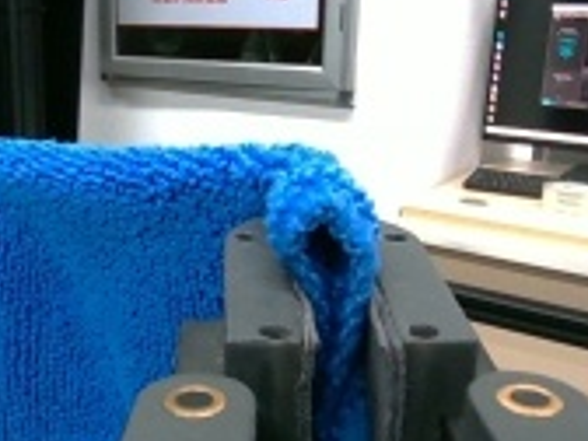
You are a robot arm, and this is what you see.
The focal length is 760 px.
- the surface at column 551, row 82 camera depth: 1.64 m
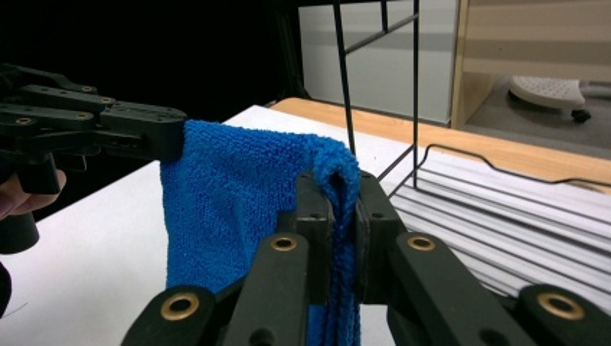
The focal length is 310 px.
- the surface at column 19, row 173 camera depth: 0.16 m
